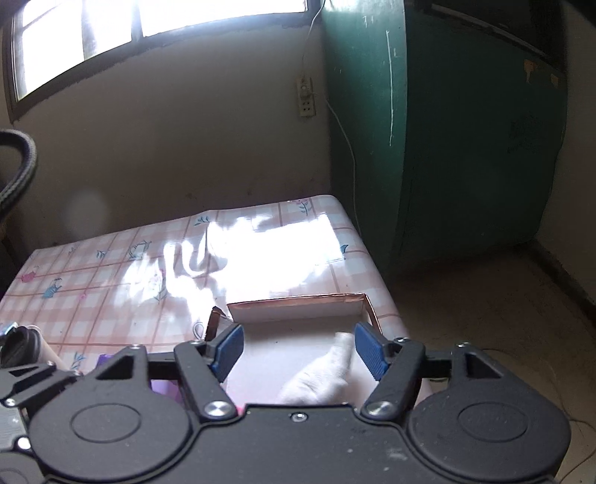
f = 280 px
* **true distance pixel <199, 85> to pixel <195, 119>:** 13.8 cm.
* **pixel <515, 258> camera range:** 94.7 cm.
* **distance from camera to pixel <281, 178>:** 114.5 cm.
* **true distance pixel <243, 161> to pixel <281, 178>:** 18.3 cm.
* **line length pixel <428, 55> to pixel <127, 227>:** 127.7 cm.
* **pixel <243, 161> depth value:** 105.4 cm.
